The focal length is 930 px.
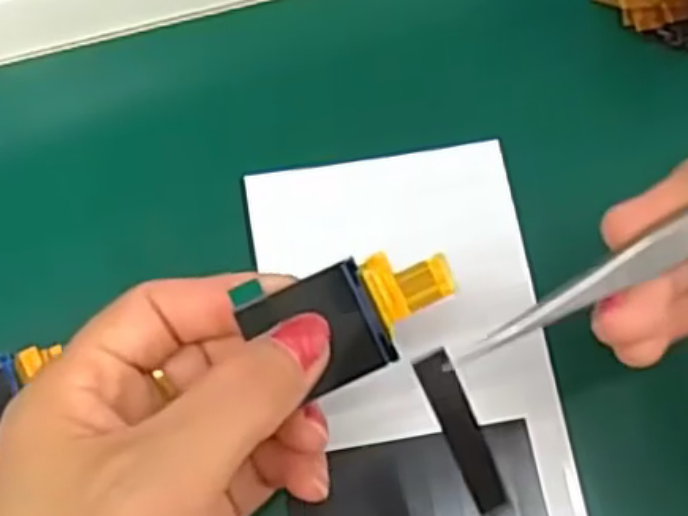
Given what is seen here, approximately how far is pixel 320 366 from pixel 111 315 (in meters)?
0.053

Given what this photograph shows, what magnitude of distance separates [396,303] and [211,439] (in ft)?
0.187

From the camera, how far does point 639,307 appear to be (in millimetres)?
201

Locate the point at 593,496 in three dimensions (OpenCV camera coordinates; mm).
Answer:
(73, 69, 272)

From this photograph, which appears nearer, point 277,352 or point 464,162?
point 277,352

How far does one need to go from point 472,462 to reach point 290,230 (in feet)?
0.392

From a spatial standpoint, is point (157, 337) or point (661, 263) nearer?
point (661, 263)

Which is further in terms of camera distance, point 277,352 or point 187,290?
point 187,290

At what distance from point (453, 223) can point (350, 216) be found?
33mm

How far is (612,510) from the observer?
0.271 meters

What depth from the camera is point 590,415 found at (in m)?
0.278

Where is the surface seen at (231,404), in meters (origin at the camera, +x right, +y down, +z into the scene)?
(-0.024, 0.031, 0.199)

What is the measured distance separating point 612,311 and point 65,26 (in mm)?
214

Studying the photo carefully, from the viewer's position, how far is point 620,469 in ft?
0.901

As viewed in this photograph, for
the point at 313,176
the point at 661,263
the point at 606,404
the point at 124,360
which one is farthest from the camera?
the point at 313,176

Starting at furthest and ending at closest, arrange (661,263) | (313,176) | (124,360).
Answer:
(313,176)
(124,360)
(661,263)

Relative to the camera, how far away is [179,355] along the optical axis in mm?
239

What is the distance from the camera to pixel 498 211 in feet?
0.984

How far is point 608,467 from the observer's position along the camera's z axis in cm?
27.4

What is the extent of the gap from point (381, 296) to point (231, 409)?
48mm

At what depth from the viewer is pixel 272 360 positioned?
20.7cm

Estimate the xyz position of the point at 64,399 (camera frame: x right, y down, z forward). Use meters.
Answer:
(-0.062, 0.032, 0.209)

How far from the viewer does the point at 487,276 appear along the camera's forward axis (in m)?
0.296
